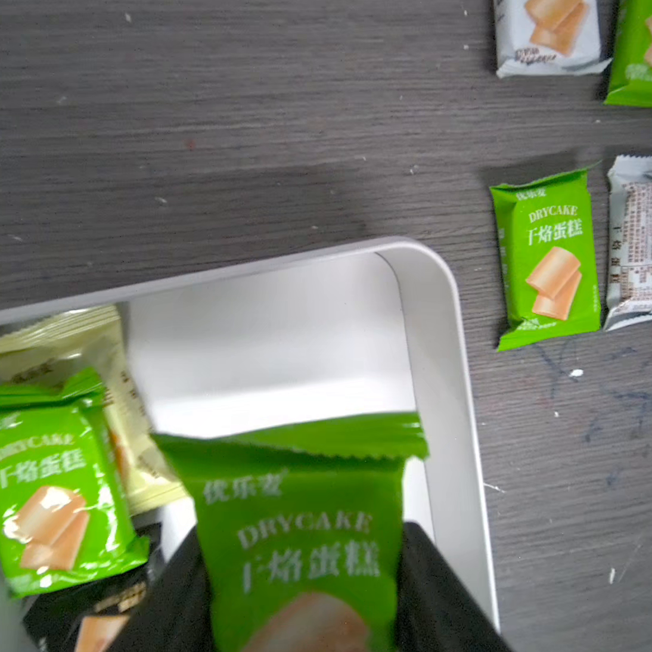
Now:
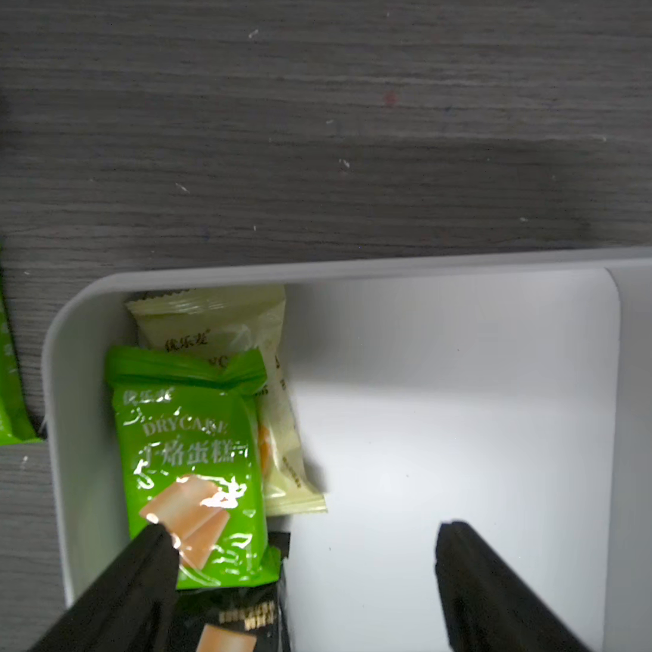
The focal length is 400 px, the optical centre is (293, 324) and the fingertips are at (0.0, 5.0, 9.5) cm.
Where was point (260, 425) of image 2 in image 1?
[110, 431]
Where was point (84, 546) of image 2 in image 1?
out of view
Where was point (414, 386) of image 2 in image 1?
[246, 372]
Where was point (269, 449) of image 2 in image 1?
[123, 451]
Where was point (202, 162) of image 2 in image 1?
[31, 213]
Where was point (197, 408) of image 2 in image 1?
[42, 427]
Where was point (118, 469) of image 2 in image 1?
out of view
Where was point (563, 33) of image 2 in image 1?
[318, 81]
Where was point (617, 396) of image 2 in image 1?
[407, 351]
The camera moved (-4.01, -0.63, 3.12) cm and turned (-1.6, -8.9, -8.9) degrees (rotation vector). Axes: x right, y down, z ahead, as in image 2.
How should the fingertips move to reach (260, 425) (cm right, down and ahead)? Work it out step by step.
In image 1: (110, 431)
Lens distortion: small
With the camera's turn undone = (110, 431) rotated by (1.6, 8.9, 8.9) degrees = (169, 390)
Shift in x = 169 - 260 = -91 px
Pixels from centre = 169 - 293 = -124 px
Depth = (focal length * move right - pixels from centre * move ahead) / shift = (400 * (-4.01) - (-124) * 3.12) / (-91) = (-1604 - (-386.88)) / (-91) = -1217.12 / (-91) = 13.4 cm
Right of the camera: about -1.1 cm
Down from the camera: about 3.1 cm
From the fingertips = (right, down, depth) - fingertips = (-1.1, 3.1, 13.4) - (0.0, 5.0, 9.5) = (-1.1, -1.9, 3.9) cm
Between the fingers? no
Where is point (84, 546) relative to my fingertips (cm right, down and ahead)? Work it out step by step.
In image 1: out of view, so can't triangulate
Depth by eye: about 11.2 cm
Right of the camera: about -5.9 cm
Down from the camera: about 5.8 cm
From the fingertips = (right, down, depth) - fingertips = (-5.9, 5.8, 11.2) - (0.0, 5.0, 9.5) = (-5.9, 0.8, 1.7) cm
Between the fingers? no
